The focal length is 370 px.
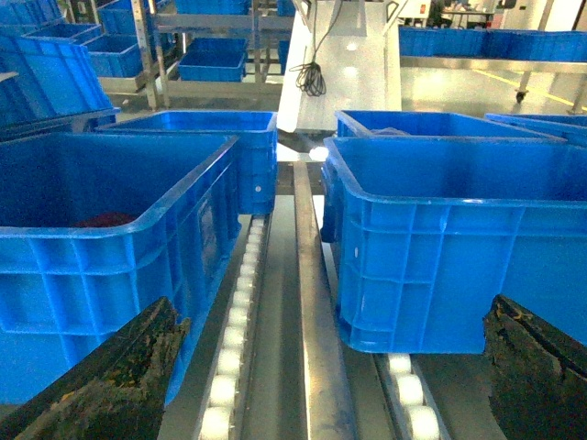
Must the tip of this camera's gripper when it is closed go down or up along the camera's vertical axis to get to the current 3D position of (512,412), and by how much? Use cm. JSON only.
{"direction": "down", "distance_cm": 2.1}

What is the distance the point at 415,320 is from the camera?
1.115 ft

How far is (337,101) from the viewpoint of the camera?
1.30 m

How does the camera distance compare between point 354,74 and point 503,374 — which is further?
point 354,74

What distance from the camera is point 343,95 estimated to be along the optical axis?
129.1cm

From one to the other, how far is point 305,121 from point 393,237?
1.09 meters

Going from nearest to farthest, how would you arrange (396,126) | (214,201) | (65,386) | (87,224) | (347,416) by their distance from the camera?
(65,386), (347,416), (214,201), (87,224), (396,126)

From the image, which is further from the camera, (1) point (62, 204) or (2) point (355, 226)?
(1) point (62, 204)

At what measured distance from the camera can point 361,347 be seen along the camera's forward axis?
1.150ft

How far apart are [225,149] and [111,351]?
42.6 cm

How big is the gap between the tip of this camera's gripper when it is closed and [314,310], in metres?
0.30

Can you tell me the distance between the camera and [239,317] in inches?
16.64

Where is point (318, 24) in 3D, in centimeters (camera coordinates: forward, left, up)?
(123.0, -5.6, 68.4)

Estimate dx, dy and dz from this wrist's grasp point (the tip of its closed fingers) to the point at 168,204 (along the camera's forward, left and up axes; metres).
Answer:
(0.179, 0.109, 0.041)

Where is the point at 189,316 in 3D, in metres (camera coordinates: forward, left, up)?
(0.352, 0.107, -0.084)

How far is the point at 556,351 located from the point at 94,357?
9.3cm

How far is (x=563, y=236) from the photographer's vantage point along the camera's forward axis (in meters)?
0.31

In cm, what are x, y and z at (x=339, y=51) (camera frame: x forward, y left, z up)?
(124.9, -12.8, 60.0)

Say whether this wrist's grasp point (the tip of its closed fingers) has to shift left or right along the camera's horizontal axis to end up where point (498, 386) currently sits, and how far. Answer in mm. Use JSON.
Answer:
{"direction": "right", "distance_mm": 40}

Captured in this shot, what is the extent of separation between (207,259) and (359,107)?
1.04m

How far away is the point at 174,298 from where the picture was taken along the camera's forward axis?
309 mm

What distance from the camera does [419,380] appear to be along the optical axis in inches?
13.45

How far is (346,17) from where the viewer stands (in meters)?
1.22

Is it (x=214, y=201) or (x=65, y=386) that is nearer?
(x=65, y=386)

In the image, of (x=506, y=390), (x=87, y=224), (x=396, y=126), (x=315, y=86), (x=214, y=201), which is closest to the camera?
(x=506, y=390)

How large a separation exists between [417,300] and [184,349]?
21.2 cm

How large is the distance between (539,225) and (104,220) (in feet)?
1.96
